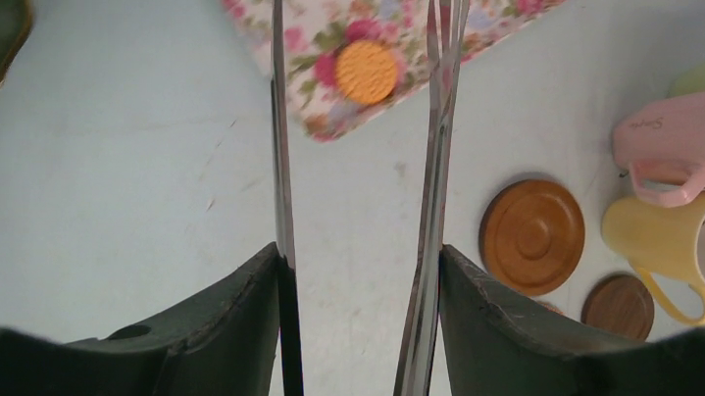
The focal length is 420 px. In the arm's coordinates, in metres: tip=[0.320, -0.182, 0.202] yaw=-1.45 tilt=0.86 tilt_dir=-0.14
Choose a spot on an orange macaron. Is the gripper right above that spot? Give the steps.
Orange macaron: at (366, 72)
Spot straight below the gripper: (297, 211)
Error right in the image: about 0.051 m
Error up in the image: about 0.108 m
Image right, in the arm's axes = (cos(yaw), sin(yaw)) = (cos(-1.45), sin(-1.45)) = (0.121, -0.993)
Image up, in the arm's axes = (-sin(yaw), cos(yaw)) = (0.993, 0.121)
Move = error right * image right + error up * image up = 0.051 * (0.121, -0.993) + 0.108 * (0.993, 0.121) = (0.113, -0.038) m
Target = tip + move = (0.320, -0.182) + (0.113, -0.038) = (0.433, -0.220) m
Distance to move = sqrt(0.113^2 + (-0.038)^2) = 0.119 m
Lined up (within 0.02 m)? 0.119 >= 0.02, so no
